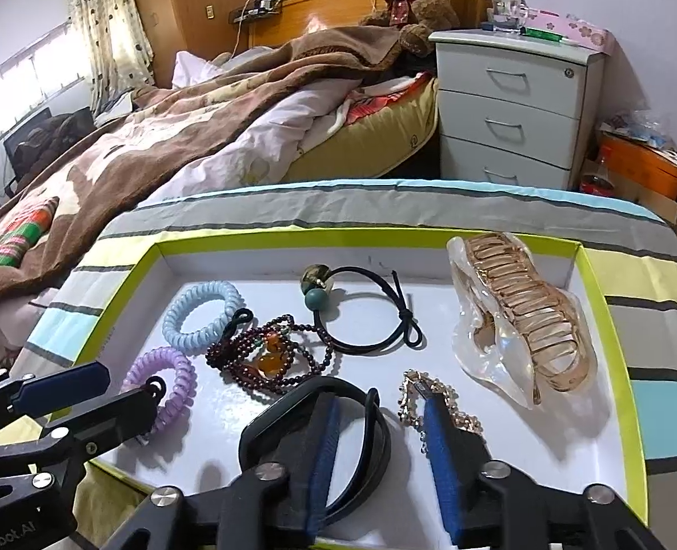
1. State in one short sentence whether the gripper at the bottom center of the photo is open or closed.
The gripper is open.
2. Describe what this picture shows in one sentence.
Robot gripper jaws reach over a white tray with a yellow-green rim holding spiral hair ties, beaded jewelry, black bands and a claw hair clip, with an unmade bed and a gray drawer cabinet in the background.
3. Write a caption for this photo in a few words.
Tray of hair accessories and bracelets in a bedroom
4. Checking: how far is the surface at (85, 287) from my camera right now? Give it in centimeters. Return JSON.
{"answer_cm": 28.0}
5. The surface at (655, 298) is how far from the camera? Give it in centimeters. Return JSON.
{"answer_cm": 15.4}
